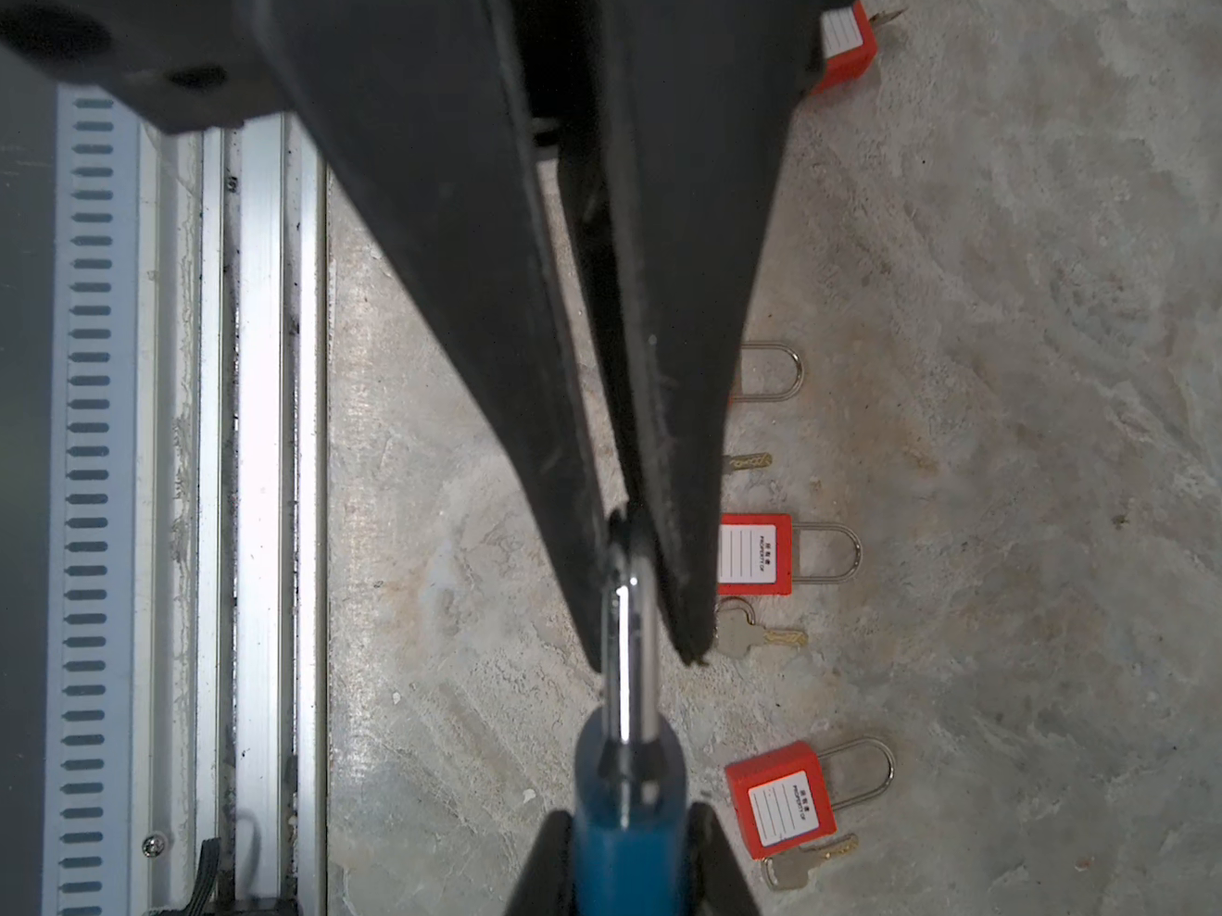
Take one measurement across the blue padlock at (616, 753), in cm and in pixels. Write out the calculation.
Real size ≈ 1.2 cm
Endpoints: (576, 753), (681, 753)
Apparent size = 681 − 576 = 105 px
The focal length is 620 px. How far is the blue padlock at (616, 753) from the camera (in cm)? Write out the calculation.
Distance = focal length × real size ÷ apparent size = 620 × 1.2 ÷ 105 = 7.1 cm
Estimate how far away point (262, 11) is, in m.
0.04
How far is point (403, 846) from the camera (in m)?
0.32
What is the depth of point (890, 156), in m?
0.35
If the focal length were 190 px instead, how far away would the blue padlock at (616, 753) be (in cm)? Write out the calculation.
Distance = focal length × real size ÷ apparent size = 190 × 1.2 ÷ 105 = 2.2 cm
